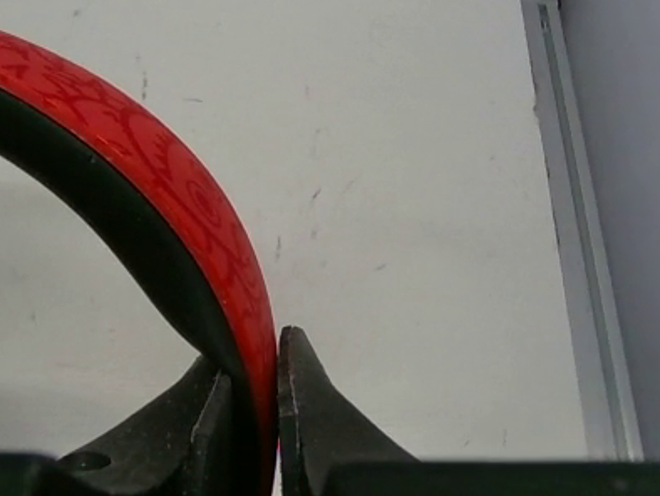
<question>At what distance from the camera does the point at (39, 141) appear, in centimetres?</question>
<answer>10.4</answer>
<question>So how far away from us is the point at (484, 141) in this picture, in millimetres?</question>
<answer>464</answer>
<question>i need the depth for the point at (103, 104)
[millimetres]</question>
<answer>113</answer>
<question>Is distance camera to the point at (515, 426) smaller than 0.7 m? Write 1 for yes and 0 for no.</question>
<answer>1</answer>
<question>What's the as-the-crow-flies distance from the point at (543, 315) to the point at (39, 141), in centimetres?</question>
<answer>36.7</answer>
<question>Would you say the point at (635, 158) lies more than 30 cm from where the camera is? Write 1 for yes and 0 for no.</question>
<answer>1</answer>
